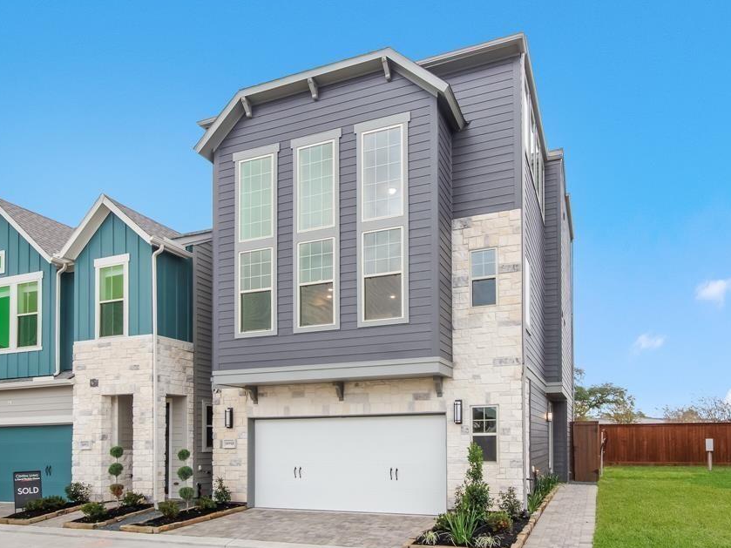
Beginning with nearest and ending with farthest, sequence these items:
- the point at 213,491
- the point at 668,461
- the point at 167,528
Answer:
1. the point at 167,528
2. the point at 213,491
3. the point at 668,461

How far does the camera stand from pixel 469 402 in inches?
523

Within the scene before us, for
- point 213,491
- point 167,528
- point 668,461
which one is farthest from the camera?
point 668,461

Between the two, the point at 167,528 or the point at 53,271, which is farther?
the point at 53,271

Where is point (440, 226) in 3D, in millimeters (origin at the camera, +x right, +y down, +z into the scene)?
(1409, -901, 13281)

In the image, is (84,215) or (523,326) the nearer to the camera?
(523,326)

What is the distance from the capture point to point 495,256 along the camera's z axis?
13.7 metres

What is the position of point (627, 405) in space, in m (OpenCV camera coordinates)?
(16.81, 8.43, 44.86)

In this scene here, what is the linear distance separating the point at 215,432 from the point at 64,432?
4158 millimetres

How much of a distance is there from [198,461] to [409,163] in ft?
28.5

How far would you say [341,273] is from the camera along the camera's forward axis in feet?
45.6

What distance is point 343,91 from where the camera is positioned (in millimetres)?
14435

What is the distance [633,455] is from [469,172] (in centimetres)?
1623

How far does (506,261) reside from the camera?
13.5 metres

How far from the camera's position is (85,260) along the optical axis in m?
16.9

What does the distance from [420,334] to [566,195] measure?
36.0ft

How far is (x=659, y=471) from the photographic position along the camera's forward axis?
2199cm

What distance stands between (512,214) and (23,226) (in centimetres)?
1229

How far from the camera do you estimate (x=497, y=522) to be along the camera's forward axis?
36.8 feet

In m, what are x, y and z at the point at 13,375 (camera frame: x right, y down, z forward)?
(-8.67, 2.49, 17.80)

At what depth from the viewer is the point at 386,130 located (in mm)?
13870

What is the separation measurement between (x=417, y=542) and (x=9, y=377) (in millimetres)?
12027
